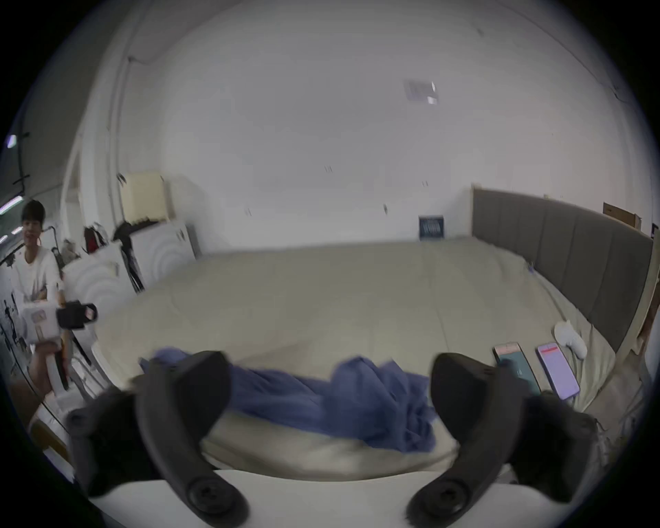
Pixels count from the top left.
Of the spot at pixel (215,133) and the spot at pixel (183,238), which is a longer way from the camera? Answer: spot at pixel (183,238)
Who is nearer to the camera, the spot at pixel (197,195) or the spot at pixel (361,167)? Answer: spot at pixel (361,167)
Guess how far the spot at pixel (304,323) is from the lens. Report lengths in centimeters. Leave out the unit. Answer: 50.9
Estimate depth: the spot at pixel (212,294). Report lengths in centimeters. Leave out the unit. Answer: 71.1
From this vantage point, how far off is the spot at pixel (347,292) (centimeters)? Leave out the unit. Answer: 63.0
